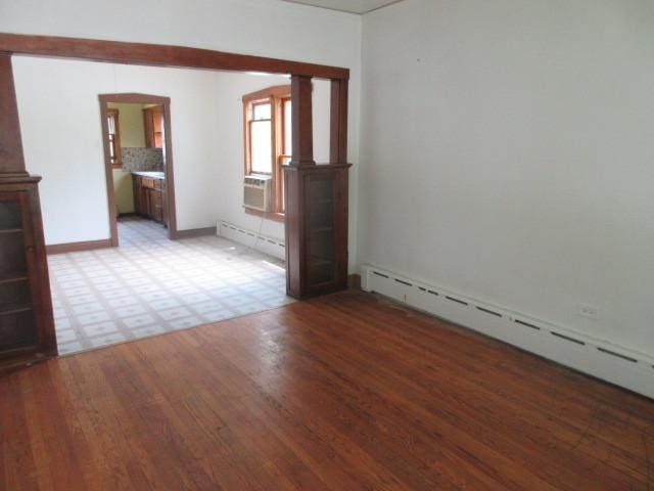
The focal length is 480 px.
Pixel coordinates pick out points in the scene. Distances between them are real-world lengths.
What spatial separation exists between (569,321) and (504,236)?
0.75 meters

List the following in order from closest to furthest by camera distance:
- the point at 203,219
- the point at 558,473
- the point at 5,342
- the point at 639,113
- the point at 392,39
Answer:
the point at 558,473, the point at 639,113, the point at 5,342, the point at 392,39, the point at 203,219

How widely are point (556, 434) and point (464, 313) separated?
147 centimetres

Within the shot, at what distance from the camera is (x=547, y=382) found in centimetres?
309

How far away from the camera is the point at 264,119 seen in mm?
6414

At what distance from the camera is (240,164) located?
7066 millimetres

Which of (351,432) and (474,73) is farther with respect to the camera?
(474,73)

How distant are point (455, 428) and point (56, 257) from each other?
19.6ft

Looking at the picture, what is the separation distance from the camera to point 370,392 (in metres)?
2.98

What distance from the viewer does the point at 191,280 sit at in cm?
537

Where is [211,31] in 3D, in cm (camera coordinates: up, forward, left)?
(169, 376, 92)

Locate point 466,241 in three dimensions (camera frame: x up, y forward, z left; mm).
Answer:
(29, 3883, -1139)

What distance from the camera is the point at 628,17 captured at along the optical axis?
8.94 feet

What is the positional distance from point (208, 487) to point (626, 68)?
3.18m

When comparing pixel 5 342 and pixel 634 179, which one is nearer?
pixel 634 179

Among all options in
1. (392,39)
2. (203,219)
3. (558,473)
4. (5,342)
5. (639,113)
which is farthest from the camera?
(203,219)

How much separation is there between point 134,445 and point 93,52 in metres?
2.59

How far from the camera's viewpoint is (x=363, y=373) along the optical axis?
3.22 m

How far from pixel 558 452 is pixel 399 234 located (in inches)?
96.5

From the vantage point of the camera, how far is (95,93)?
6.68 m

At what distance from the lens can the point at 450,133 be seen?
12.7 feet

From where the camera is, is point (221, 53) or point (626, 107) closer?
point (626, 107)

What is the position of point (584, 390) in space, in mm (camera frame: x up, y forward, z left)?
(-908, 2986, -1614)
